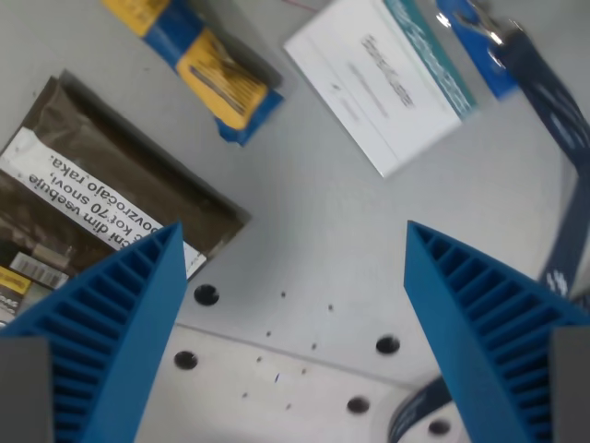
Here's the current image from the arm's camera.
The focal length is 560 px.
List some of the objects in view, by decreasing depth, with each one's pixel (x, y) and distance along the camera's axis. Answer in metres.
1. brown tobacco pouch: [79, 185]; 0.358 m
2. dark blue lanyard: [549, 98]; 0.337 m
3. blue plastic tag: [498, 79]; 0.335 m
4. white business card: [378, 65]; 0.333 m
5. blue yellow snack bar: [240, 102]; 0.312 m

